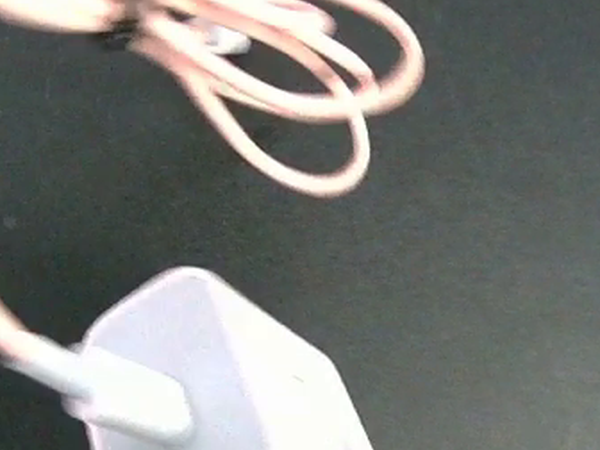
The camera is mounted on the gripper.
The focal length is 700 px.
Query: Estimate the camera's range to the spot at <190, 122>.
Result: 6.0 in
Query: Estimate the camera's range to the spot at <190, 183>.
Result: 5.9 in
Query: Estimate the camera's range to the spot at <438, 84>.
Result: 6.5 in
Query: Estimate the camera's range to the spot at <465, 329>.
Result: 6.2 in
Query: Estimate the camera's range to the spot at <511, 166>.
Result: 6.5 in
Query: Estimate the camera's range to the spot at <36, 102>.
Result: 5.7 in
